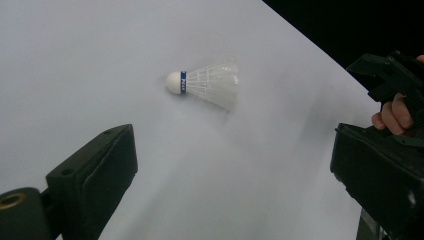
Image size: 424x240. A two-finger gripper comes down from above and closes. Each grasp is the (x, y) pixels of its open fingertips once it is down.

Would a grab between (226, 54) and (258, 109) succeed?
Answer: No

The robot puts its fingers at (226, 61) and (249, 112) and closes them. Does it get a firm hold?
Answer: No

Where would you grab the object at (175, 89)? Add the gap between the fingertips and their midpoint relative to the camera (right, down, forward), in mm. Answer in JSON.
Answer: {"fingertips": [[213, 109], [216, 62]], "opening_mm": 68, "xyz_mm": [3, -41, 249]}

